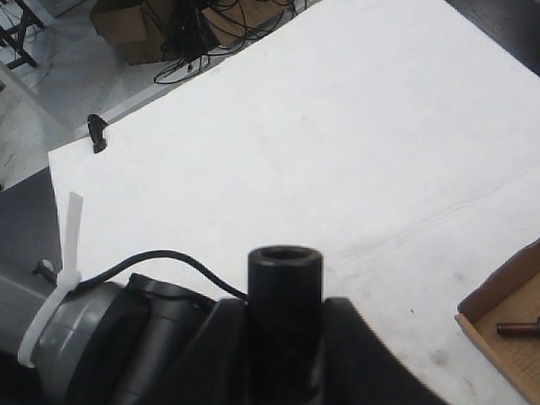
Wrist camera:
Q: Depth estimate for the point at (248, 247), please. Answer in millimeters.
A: 569mm.
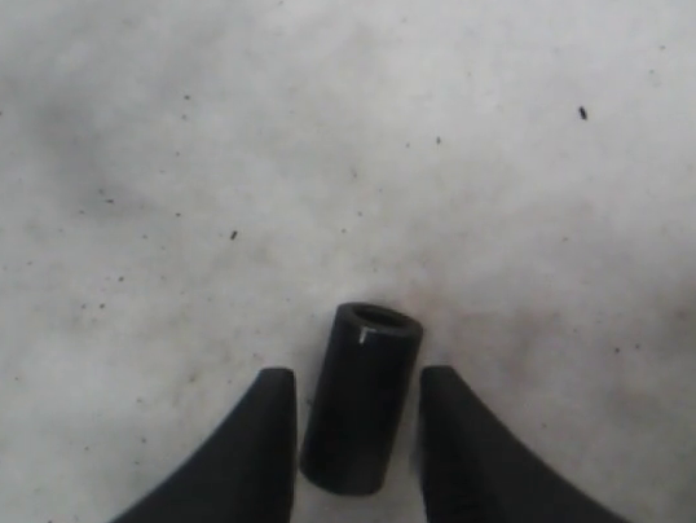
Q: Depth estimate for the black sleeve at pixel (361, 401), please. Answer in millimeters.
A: 121mm.
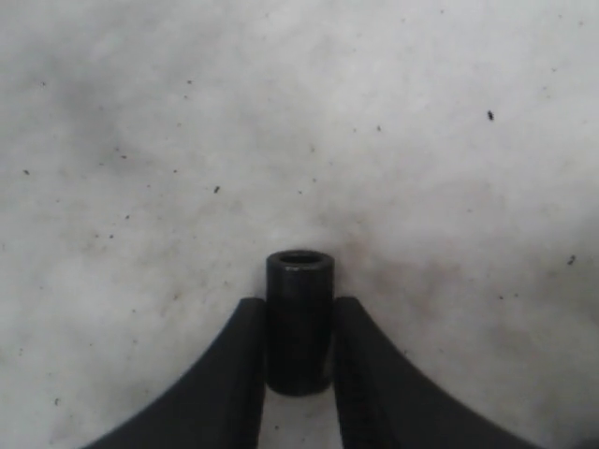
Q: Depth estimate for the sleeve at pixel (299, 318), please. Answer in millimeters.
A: 110mm.
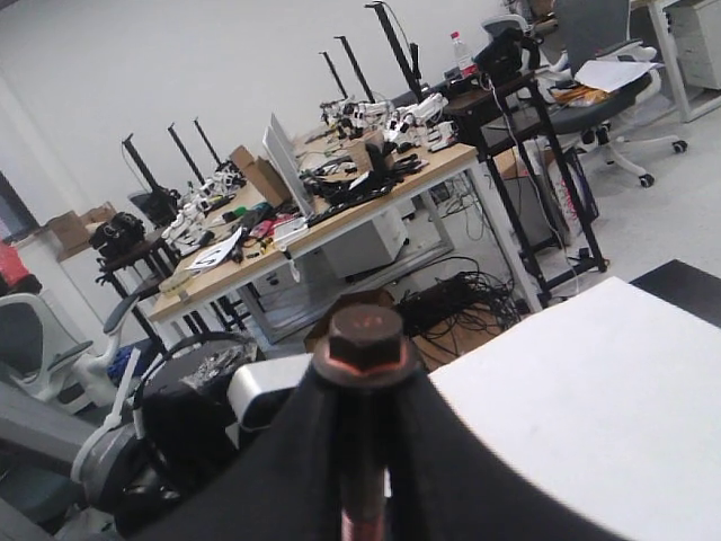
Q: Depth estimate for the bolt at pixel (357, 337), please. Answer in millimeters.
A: 99mm.
